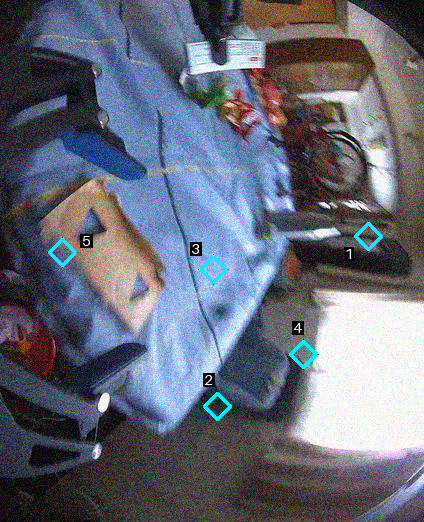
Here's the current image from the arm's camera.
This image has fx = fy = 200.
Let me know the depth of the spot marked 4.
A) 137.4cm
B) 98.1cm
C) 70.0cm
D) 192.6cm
B)
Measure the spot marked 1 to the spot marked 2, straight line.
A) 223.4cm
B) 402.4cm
A)
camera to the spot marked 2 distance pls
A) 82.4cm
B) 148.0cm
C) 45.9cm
A)
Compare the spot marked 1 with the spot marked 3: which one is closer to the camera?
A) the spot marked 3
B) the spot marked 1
A)
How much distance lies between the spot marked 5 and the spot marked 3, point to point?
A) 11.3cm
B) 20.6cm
B)
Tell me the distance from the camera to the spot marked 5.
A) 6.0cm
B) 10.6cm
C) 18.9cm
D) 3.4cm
B)
